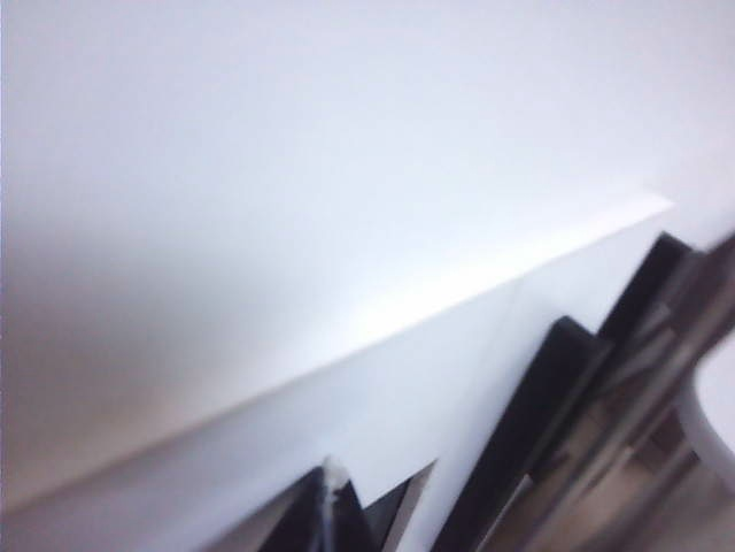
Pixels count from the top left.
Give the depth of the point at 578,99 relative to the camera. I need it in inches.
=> 4 in.
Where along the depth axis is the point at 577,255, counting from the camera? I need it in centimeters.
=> 13 cm.
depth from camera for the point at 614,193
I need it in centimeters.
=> 13 cm.
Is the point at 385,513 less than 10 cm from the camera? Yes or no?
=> No.
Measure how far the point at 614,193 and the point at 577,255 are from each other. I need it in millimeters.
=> 20 mm.
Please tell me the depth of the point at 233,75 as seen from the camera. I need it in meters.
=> 0.05 m.
